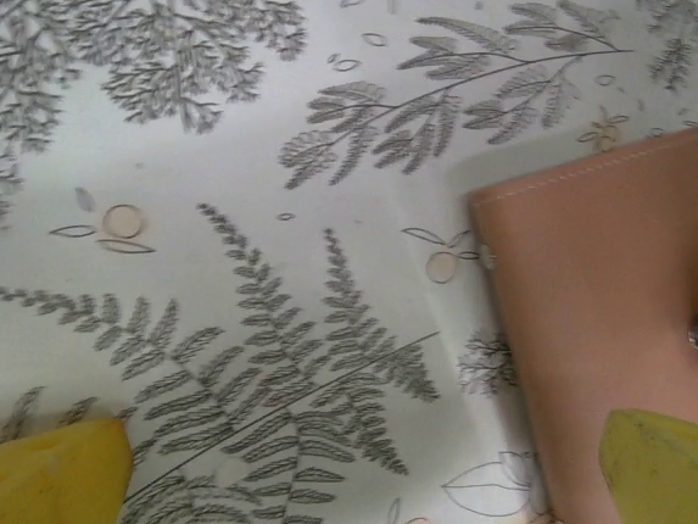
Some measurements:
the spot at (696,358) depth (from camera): 11.8 cm
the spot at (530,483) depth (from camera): 12.4 cm
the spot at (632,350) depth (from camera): 11.4 cm
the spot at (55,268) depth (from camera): 9.5 cm
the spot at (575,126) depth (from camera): 13.2 cm
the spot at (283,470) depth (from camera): 10.6 cm
